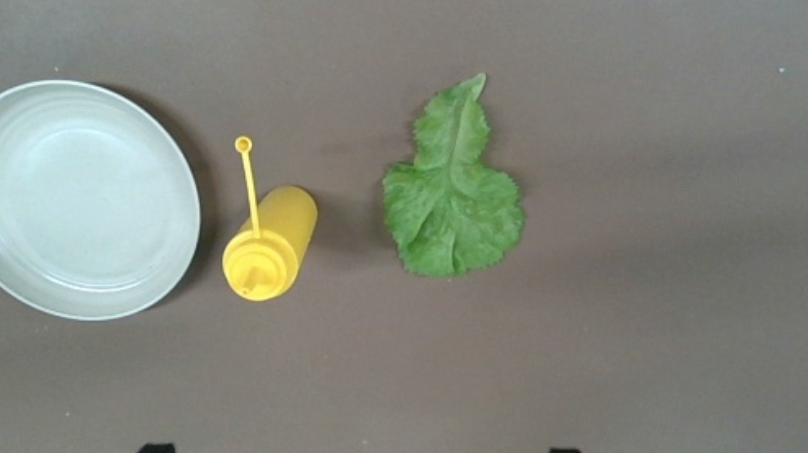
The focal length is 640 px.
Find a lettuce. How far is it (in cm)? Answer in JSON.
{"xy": [448, 185], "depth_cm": 51.2}
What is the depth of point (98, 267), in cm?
54.1
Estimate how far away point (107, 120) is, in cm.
50.5
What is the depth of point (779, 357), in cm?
58.3
